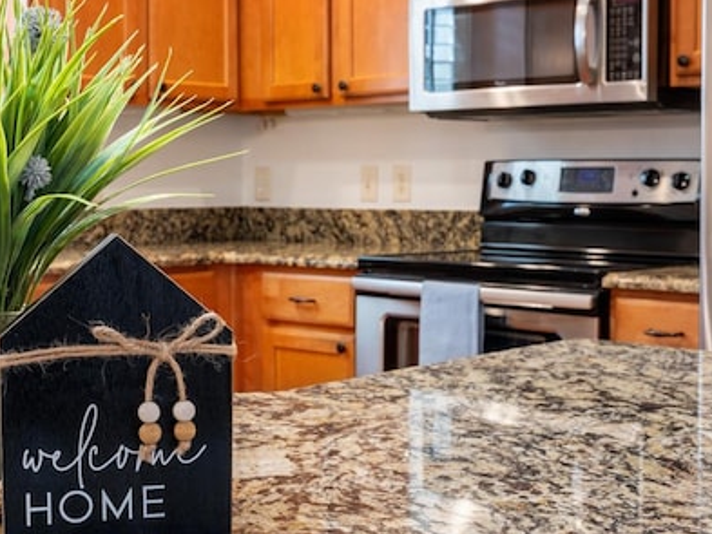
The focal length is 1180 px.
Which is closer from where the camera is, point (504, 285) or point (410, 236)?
point (504, 285)

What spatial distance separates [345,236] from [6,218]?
3.50 meters

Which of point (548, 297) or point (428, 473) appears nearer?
point (428, 473)

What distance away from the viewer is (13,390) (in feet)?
2.41

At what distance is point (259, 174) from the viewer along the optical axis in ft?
15.0

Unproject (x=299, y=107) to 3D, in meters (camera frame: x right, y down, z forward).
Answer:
(-0.20, -0.56, 4.10)

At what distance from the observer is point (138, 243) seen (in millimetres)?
4224

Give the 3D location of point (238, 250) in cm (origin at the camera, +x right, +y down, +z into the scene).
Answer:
(-39, -5, 390)

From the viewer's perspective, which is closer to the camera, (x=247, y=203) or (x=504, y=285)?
(x=504, y=285)

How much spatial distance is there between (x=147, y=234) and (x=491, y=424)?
129 inches

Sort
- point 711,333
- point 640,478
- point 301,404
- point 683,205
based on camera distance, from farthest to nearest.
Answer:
point 683,205 > point 711,333 > point 301,404 > point 640,478

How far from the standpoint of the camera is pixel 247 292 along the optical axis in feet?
12.5

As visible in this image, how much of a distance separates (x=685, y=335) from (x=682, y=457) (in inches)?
74.2

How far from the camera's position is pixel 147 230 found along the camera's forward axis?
4.29m

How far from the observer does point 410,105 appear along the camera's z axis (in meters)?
3.66

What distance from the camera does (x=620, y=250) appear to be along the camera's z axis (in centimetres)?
344

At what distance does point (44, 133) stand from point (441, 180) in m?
3.26

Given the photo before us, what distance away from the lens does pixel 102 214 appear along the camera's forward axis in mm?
847

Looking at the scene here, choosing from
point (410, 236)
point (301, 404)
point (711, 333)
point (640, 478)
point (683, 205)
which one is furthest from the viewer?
point (410, 236)

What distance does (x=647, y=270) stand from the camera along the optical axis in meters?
3.03

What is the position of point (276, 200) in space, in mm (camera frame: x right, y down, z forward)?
(-308, -259, 4532)

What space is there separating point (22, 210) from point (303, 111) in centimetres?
362

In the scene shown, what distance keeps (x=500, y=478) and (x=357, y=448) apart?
0.15 metres
